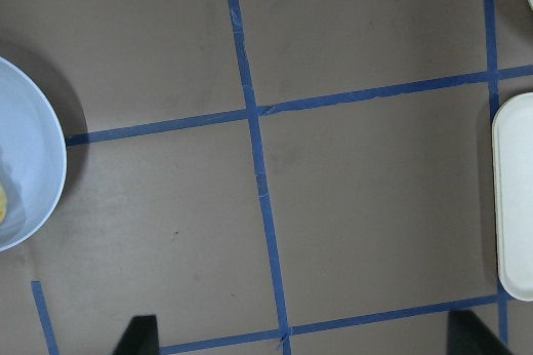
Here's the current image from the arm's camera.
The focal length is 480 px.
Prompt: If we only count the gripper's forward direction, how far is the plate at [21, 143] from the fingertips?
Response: about 30.5 centimeters

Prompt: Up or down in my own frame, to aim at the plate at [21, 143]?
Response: up

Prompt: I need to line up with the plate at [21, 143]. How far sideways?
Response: 24.8 centimeters left

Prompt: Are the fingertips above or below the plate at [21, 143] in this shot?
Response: below

